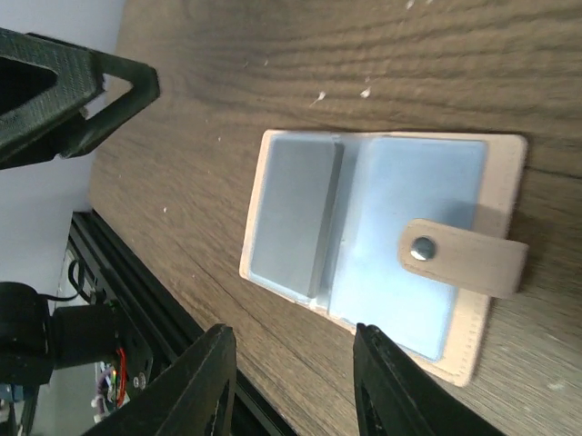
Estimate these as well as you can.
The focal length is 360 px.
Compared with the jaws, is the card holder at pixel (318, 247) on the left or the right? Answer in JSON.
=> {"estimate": "right"}
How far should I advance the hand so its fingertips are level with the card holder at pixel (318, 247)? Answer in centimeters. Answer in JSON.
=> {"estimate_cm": 10.0}
